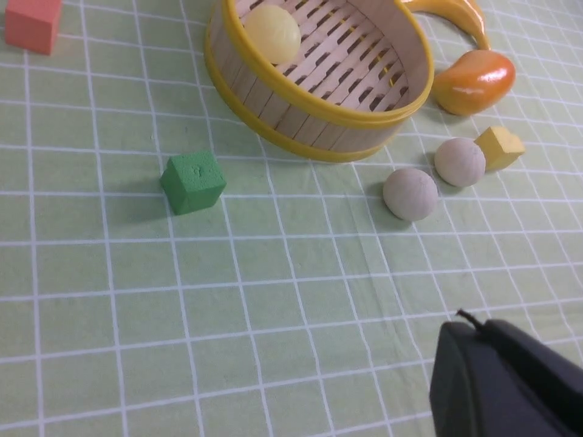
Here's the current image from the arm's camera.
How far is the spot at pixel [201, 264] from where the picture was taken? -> approx. 41.2 cm
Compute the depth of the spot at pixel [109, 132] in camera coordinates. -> approx. 43.4 cm
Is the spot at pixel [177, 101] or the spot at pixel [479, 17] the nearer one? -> the spot at pixel [177, 101]
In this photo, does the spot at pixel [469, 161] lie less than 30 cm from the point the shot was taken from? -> nope
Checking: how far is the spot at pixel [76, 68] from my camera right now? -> approx. 45.1 cm
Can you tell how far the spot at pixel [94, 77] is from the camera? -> approx. 45.4 cm
